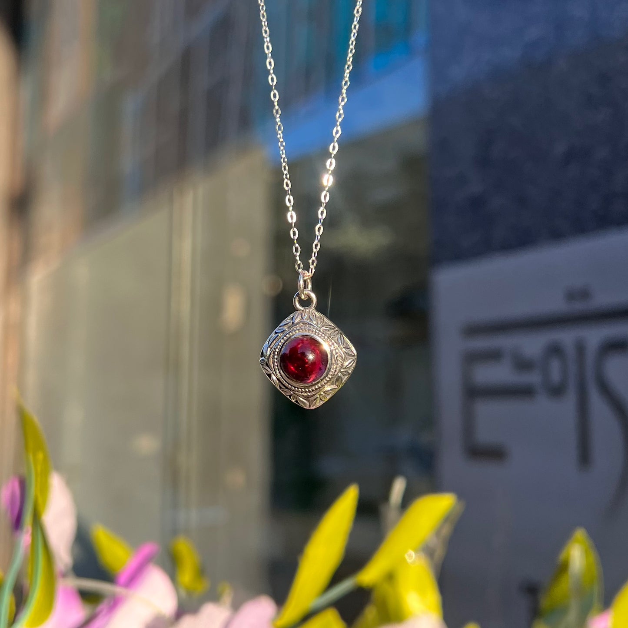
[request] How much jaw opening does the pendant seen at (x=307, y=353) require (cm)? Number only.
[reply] 1.7
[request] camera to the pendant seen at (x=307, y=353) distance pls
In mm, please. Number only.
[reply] 194
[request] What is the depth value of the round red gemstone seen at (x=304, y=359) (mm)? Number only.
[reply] 194
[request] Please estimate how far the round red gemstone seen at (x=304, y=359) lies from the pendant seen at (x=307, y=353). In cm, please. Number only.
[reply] 0.1
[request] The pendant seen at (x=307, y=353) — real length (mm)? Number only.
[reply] 24
